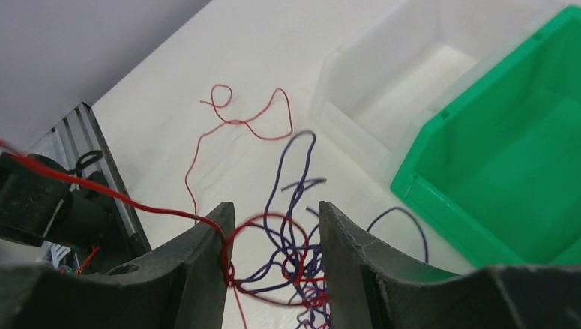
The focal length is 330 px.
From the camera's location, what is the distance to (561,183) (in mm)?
260

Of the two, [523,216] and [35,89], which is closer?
[523,216]

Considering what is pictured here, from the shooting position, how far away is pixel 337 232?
4.01 inches

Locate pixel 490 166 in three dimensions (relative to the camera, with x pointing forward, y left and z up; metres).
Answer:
(0.284, -0.172, -0.002)

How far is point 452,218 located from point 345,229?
168 mm

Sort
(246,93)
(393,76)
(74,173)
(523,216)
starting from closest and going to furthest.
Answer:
1. (523,216)
2. (393,76)
3. (246,93)
4. (74,173)

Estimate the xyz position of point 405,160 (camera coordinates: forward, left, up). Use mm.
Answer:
(258, -90, 3)

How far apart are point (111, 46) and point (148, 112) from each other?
0.187 meters

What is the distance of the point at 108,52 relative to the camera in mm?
592

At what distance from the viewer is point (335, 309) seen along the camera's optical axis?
0.101 meters

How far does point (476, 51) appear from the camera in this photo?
0.334 meters

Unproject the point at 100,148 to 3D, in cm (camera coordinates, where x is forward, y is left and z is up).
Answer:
(51.5, 31.1, 2.6)

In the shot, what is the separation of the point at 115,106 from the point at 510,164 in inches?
22.62

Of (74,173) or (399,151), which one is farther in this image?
(74,173)

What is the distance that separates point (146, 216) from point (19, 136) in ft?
1.263

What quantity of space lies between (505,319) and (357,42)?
31.0cm

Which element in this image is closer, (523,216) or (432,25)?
(523,216)

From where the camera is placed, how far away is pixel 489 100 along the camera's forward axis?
24.9cm

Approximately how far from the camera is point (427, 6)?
328 millimetres

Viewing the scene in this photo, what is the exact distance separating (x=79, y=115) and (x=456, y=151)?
0.628 meters

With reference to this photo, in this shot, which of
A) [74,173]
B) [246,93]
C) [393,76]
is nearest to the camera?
[393,76]

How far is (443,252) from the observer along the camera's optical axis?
0.267 m

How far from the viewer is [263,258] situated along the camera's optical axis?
12.63 inches
